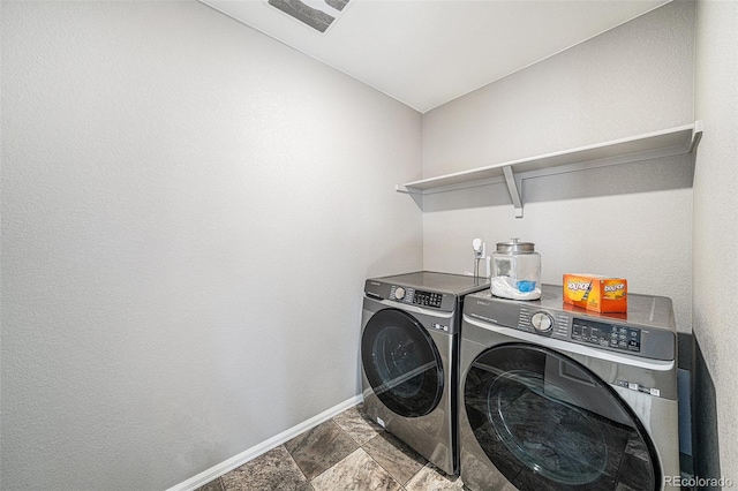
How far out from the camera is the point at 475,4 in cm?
130

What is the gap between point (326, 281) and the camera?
177cm

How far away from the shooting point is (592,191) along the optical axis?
1.53m

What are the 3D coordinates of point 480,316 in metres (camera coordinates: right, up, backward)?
(0.49, -0.31, -1.18)

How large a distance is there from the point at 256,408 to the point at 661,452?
5.45 feet

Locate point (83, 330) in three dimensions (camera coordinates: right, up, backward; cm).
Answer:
(-111, -33, -104)

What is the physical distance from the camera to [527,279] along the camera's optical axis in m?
1.33

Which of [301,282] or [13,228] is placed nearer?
[13,228]

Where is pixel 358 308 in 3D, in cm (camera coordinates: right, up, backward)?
(-8, -45, -194)

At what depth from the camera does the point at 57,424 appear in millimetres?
1001

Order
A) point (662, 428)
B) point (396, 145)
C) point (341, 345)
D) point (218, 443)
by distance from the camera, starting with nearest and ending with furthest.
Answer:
point (662, 428) → point (218, 443) → point (341, 345) → point (396, 145)

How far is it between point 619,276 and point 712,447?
0.81 m

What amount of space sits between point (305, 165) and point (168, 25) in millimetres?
839

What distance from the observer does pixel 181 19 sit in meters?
1.25

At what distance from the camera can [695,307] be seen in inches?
45.6

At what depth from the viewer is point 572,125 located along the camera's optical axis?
62.8 inches

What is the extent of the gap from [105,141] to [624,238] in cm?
248

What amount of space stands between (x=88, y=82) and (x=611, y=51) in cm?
248

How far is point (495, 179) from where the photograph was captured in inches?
75.1

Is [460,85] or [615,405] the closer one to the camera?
[615,405]

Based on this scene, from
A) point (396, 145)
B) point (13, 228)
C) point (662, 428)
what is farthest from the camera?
point (396, 145)

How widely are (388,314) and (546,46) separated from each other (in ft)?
6.05

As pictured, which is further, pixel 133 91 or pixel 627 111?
pixel 627 111
